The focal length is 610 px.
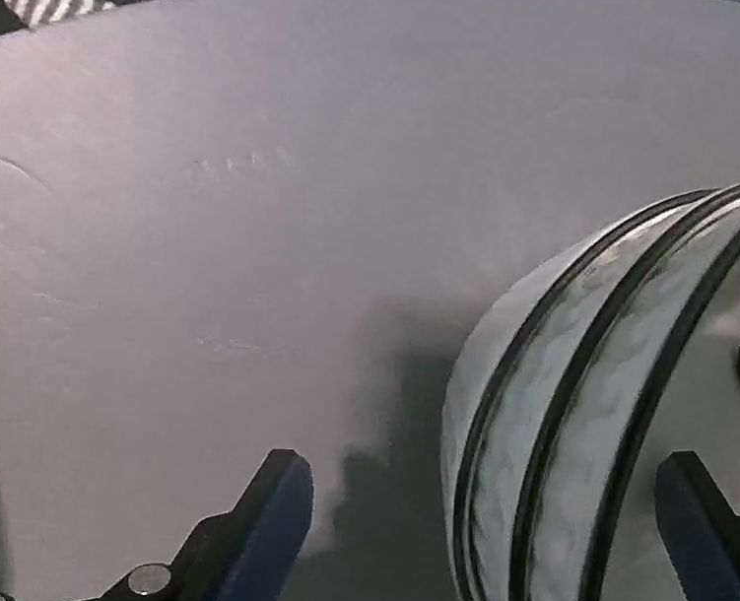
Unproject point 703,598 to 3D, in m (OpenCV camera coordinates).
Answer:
(0.049, 0.047, 0.075)

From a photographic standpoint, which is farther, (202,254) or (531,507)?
(202,254)

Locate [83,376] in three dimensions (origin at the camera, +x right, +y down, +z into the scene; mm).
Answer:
(-71, 18, 136)

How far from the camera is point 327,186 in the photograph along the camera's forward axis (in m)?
0.140

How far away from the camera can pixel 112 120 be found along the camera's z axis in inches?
5.21

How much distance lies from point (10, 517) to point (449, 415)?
0.122 m

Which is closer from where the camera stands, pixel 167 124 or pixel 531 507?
pixel 531 507

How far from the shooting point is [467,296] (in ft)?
0.482

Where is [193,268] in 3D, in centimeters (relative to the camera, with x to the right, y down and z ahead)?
(-4.2, -0.7, 13.8)

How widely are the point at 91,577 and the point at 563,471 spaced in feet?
0.442

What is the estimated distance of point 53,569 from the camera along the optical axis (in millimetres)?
138

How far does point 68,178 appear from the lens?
0.132m

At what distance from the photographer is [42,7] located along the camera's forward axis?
307 mm

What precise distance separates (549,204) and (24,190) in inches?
5.24

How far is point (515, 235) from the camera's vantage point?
0.147 m

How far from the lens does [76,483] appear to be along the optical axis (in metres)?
0.138

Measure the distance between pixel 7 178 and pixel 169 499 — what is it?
8.9cm

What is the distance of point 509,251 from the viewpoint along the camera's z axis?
147mm

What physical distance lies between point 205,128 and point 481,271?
0.076 meters

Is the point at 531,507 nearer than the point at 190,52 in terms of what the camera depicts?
Yes

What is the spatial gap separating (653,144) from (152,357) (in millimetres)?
143
